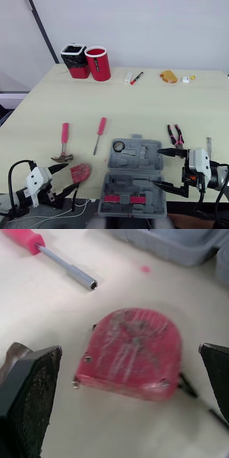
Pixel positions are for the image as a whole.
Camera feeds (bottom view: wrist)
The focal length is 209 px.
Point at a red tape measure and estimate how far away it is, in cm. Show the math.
Pixel: (129, 354)
Opposite edges: (89, 341), (179, 361)
Span in the image = sqrt((179 - 89)**2 + (361 - 341)**2) = 92 px
Real span ~ 4.9 cm
Depth = focal length * real span / span in the image = 209 * 4.9 / 92 = 11.1 cm
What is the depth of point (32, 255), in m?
0.192
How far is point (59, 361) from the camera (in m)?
0.102
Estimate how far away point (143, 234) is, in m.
0.177
